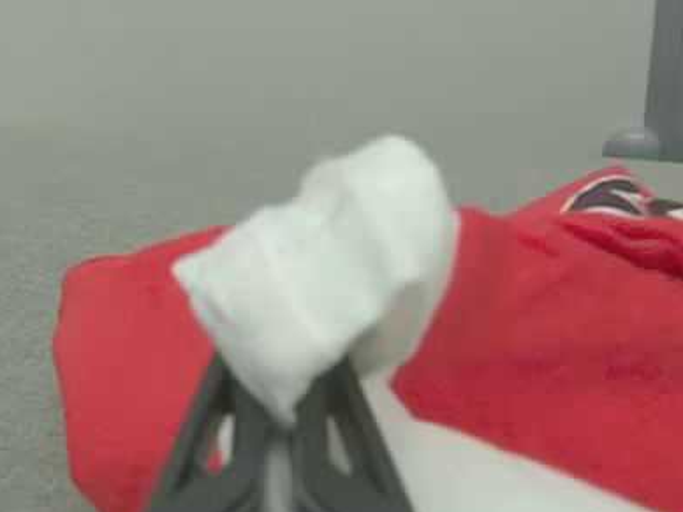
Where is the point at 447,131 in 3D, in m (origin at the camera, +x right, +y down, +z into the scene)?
(0.081, -0.098, 0.689)

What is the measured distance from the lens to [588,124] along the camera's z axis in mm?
648

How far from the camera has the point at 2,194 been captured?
1.261ft

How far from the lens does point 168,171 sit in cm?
39.4

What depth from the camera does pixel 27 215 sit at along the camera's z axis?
1.191ft

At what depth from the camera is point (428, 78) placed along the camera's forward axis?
2.216ft

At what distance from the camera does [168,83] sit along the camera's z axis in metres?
0.773

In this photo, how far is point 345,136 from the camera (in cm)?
73.0

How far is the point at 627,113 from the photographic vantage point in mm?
633

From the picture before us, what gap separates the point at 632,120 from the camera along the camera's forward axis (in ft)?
2.082
